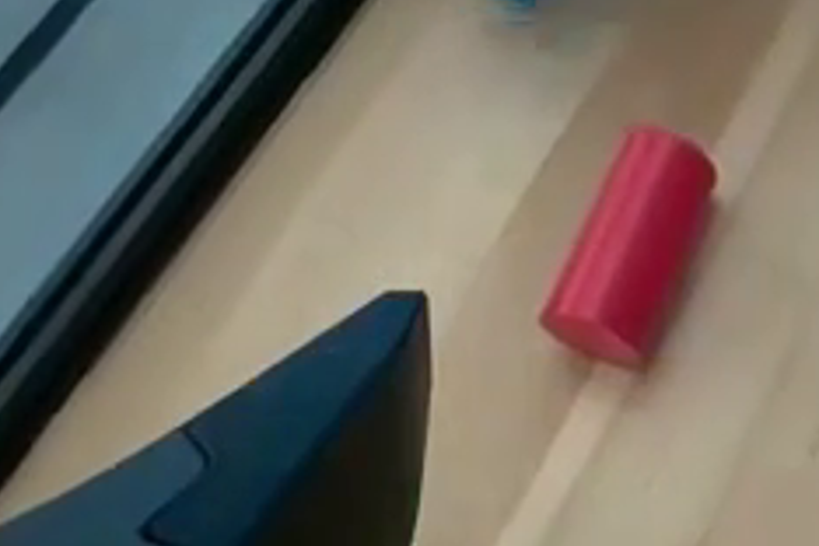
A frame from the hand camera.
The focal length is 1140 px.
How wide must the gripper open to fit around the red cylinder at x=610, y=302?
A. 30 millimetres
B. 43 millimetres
A
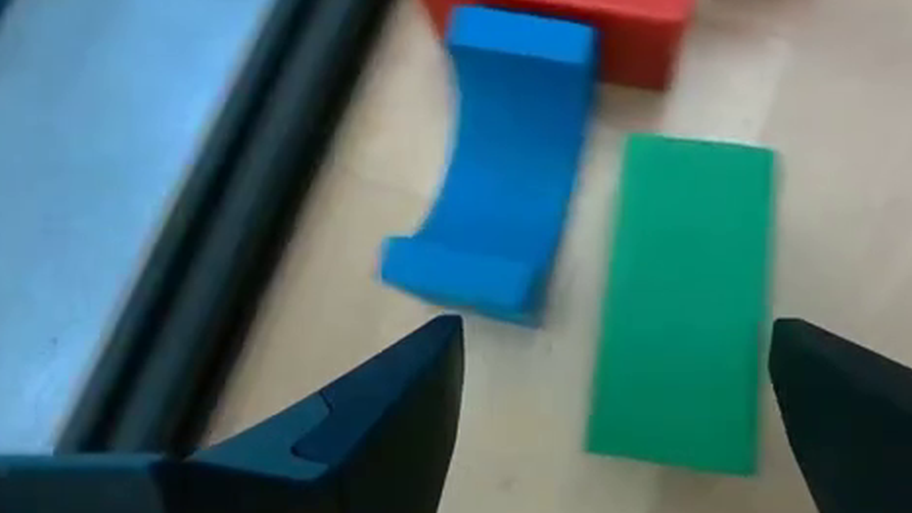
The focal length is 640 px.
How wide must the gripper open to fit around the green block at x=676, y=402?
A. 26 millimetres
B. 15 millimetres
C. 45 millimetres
A
